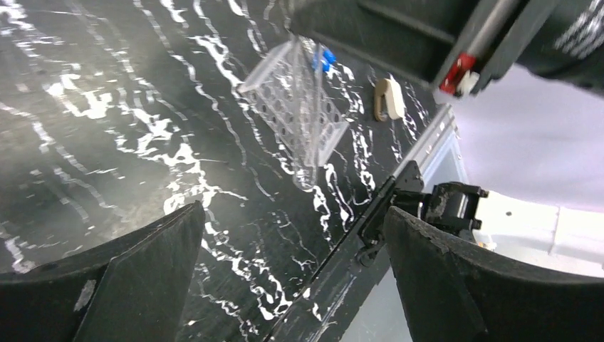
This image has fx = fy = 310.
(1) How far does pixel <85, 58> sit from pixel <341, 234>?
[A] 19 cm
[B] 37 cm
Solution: B
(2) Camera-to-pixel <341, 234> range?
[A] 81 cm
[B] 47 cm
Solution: B
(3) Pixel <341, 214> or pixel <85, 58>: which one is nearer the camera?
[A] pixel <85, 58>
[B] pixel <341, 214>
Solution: A
